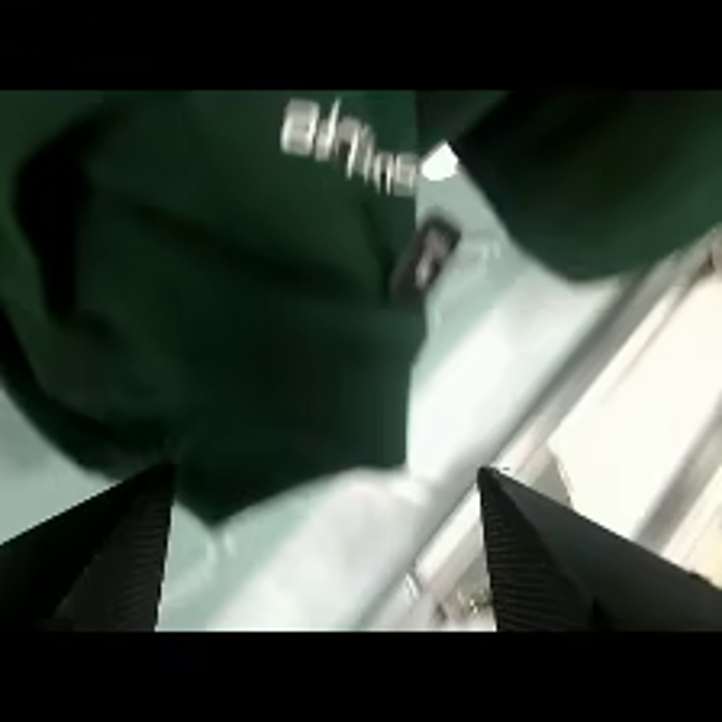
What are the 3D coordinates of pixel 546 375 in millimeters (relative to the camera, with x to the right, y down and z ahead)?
(86, 1, 318)

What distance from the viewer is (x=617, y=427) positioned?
1.184ft

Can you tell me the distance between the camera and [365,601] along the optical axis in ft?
0.938

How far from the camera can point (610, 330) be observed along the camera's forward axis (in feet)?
1.114

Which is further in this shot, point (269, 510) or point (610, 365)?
point (610, 365)

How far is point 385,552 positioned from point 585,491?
12.0cm

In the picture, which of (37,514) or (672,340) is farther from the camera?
(672,340)

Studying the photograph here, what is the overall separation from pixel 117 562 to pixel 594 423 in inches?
11.49

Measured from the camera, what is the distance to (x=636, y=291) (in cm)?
34.5

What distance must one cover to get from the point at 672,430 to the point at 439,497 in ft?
0.543

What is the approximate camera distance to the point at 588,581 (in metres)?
0.080

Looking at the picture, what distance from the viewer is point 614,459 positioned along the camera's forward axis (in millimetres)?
365

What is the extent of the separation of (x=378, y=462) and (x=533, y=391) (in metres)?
0.197

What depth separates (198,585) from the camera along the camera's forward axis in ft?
0.774

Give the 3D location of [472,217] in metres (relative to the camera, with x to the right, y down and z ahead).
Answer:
(0.047, -0.054, 0.269)

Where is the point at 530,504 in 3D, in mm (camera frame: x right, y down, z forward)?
(25, 17, 102)

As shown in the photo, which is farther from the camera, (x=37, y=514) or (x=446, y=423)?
(x=446, y=423)

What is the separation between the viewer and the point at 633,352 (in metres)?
0.355

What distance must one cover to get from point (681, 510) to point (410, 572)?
199mm

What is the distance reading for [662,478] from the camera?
0.399m
